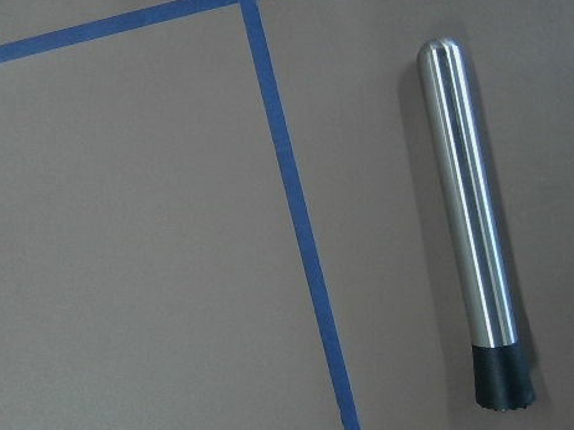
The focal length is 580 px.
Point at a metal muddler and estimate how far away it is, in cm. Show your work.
Position in the image: (505, 387)
Endpoints: (443, 38), (507, 408)
Size in the image = sqrt((507 - 443)^2 + (408 - 38)^2) = 375 px
Actual size ≈ 21.0 cm
Depth = focal length * actual size / size in the image = 580 * 21.0 / 375 = 32.5 cm
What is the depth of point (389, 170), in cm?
33.9
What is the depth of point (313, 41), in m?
0.336
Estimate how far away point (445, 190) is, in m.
0.329
